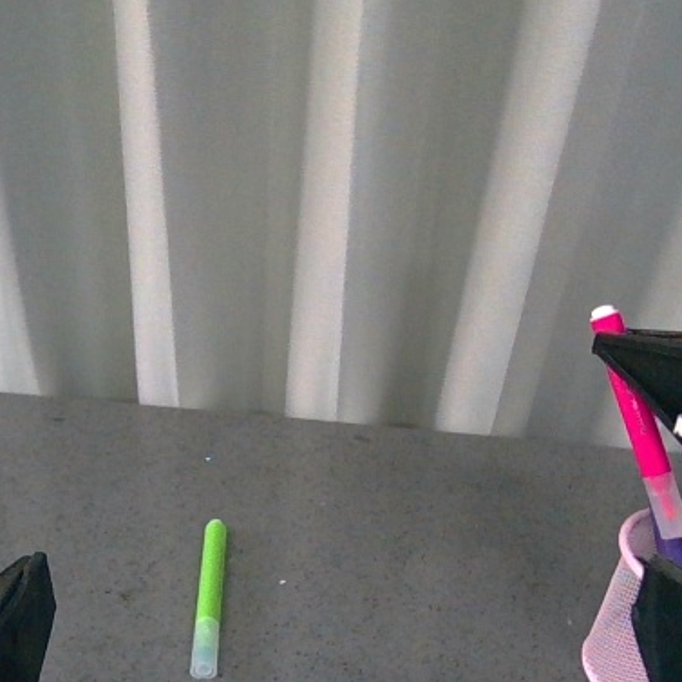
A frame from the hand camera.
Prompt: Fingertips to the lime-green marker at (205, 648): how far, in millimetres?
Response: ~355 millimetres

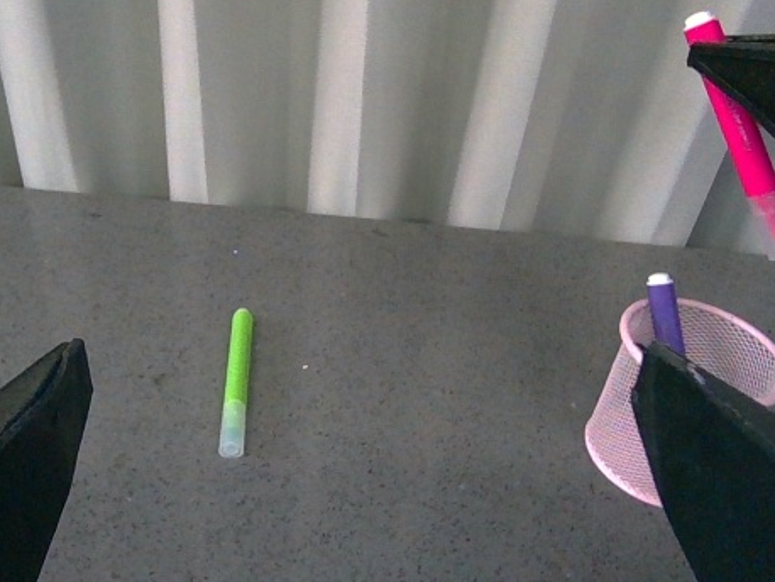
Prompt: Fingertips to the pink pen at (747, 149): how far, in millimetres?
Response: ~302 millimetres

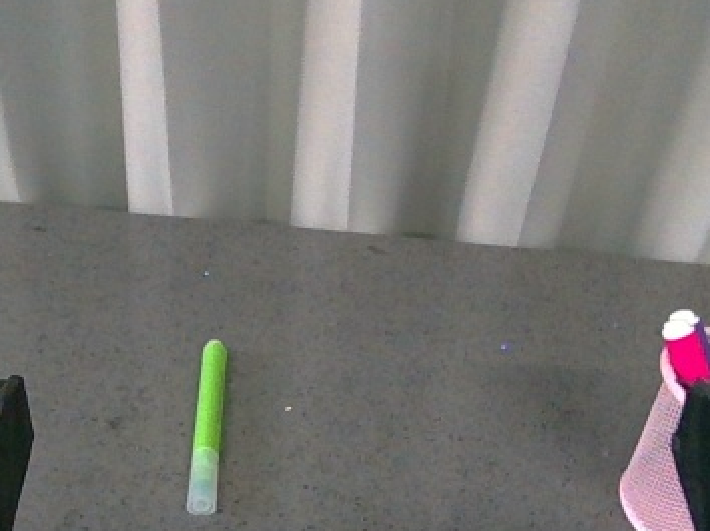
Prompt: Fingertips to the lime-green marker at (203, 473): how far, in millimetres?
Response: ~360 millimetres

